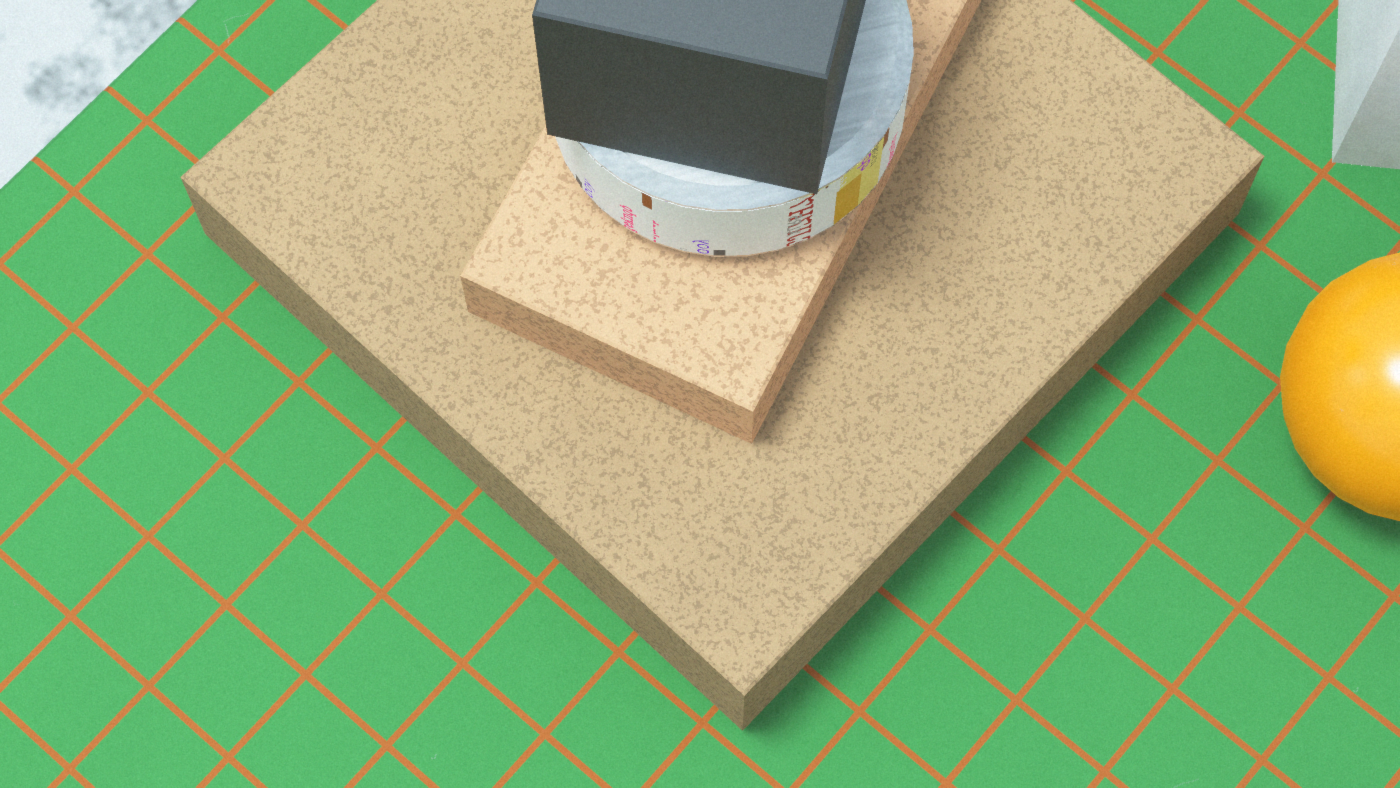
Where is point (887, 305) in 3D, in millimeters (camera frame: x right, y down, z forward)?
(46, -22, 659)

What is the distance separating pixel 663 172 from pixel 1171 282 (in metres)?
0.160

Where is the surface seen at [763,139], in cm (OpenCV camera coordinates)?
(1.4, -5.5, 58.4)

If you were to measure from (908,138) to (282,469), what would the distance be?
0.583ft

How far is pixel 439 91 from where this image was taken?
680 mm

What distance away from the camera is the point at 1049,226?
66.7 cm

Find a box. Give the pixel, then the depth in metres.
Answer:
(877, 393), 0.652 metres

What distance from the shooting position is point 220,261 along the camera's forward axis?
704 mm

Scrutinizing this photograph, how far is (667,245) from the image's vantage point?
633 millimetres

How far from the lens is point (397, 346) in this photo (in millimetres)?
656

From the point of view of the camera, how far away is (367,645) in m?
0.668

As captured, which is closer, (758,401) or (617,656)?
(758,401)

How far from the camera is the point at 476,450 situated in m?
0.649

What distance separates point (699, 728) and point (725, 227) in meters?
0.127

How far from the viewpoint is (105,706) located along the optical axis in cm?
66.3

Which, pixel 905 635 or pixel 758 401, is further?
pixel 905 635

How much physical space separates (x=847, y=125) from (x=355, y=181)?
0.133 metres

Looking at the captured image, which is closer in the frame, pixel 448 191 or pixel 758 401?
pixel 758 401
